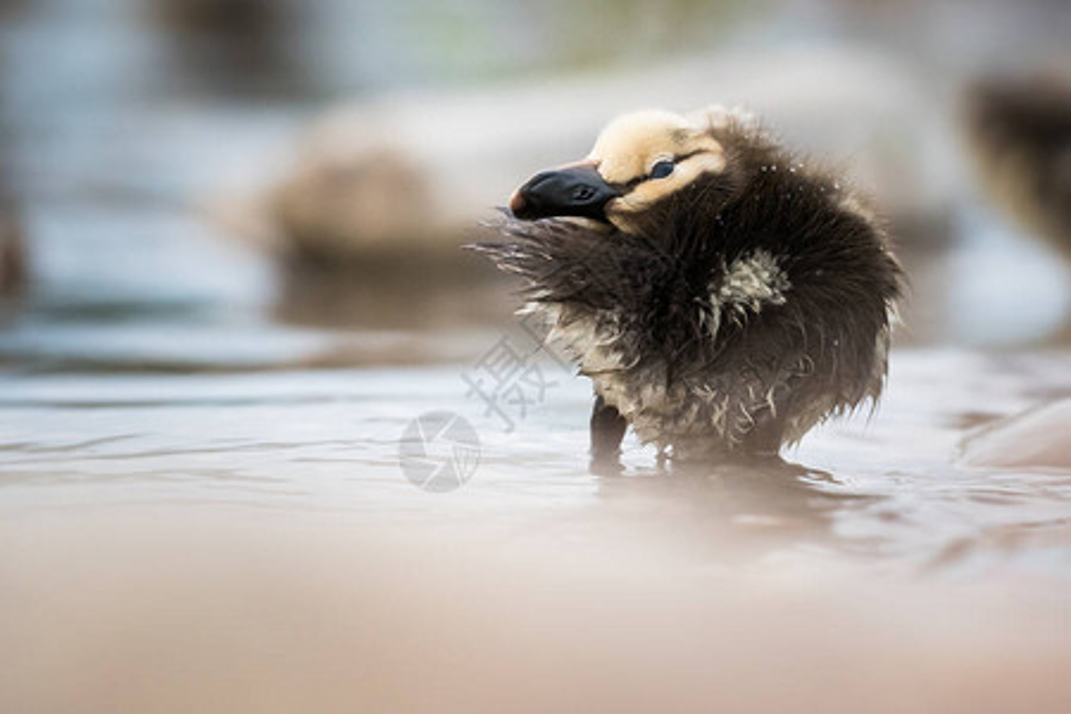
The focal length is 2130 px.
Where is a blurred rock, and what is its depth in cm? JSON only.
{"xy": [555, 120], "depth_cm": 148.2}
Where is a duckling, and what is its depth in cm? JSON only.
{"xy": [703, 284], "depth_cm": 66.6}
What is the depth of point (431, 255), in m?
1.434
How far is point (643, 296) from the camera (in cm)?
66.9
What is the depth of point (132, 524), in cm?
58.7
